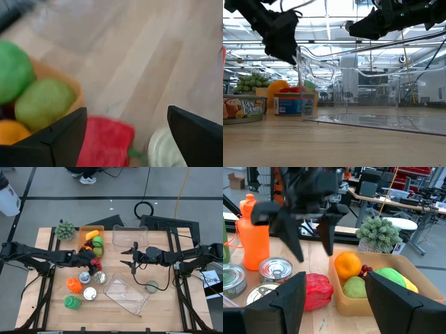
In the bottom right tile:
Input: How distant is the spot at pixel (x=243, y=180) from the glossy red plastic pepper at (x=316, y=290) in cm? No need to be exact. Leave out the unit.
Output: 447
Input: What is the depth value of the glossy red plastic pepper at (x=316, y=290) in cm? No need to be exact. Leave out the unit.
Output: 31
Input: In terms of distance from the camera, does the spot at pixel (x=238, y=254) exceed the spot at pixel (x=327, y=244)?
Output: yes
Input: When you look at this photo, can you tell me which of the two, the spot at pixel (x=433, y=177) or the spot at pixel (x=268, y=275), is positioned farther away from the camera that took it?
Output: spot at pixel (x=433, y=177)
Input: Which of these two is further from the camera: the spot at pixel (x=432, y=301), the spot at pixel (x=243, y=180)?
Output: spot at pixel (x=243, y=180)
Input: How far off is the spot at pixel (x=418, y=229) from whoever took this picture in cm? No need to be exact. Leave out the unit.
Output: 273
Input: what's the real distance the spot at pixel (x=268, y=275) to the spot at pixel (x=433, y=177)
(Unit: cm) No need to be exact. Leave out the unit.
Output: 541
